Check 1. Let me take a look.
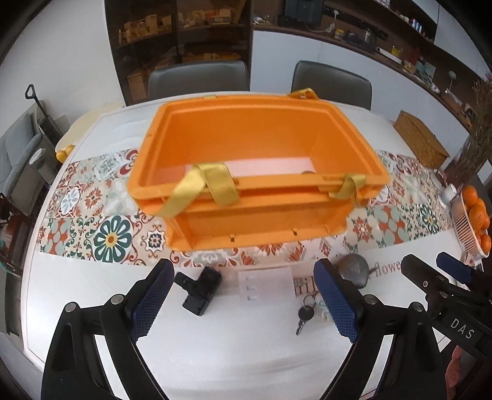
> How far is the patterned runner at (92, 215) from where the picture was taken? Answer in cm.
~29.8 cm
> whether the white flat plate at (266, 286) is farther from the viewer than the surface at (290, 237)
no
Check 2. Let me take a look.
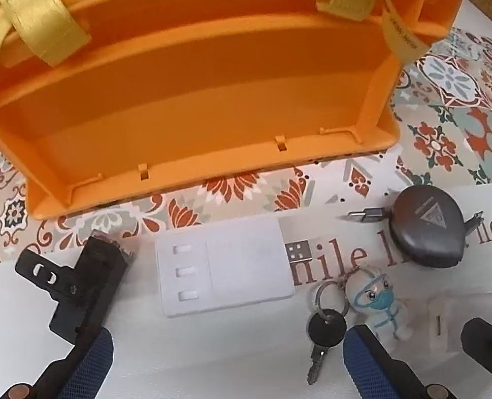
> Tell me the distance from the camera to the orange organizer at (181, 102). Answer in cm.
~16.5 cm
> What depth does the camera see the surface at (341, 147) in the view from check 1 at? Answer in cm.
~25.6 cm
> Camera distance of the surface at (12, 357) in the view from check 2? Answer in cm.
~15.3 cm
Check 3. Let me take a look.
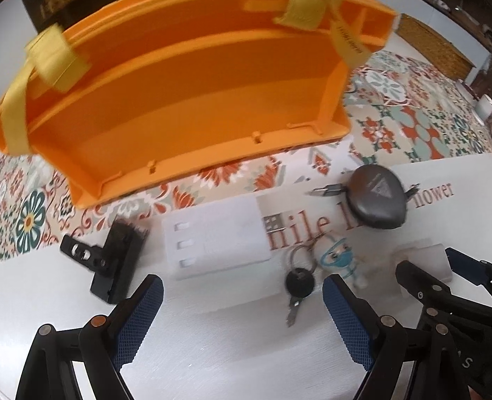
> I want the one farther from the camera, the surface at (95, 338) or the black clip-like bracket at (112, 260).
the black clip-like bracket at (112, 260)
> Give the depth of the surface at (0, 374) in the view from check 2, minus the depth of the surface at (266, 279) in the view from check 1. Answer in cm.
-9.5 cm
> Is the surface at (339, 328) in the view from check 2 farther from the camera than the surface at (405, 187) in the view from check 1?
no
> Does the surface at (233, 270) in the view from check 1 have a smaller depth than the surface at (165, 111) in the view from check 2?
no
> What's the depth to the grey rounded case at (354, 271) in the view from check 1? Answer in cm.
~23.4 cm
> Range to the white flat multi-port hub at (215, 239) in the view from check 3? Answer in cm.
~14.9 cm
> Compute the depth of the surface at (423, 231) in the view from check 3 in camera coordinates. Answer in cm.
~15.9 cm
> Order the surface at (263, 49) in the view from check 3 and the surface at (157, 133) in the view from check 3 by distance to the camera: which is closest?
the surface at (263, 49) in the view from check 3
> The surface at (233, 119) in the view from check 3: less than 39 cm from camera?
yes
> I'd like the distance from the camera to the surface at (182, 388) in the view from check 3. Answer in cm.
~11.4 cm
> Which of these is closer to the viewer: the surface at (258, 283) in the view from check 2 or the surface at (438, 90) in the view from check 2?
the surface at (258, 283) in the view from check 2
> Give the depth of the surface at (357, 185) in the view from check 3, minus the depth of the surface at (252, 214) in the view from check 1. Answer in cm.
-7.1 cm
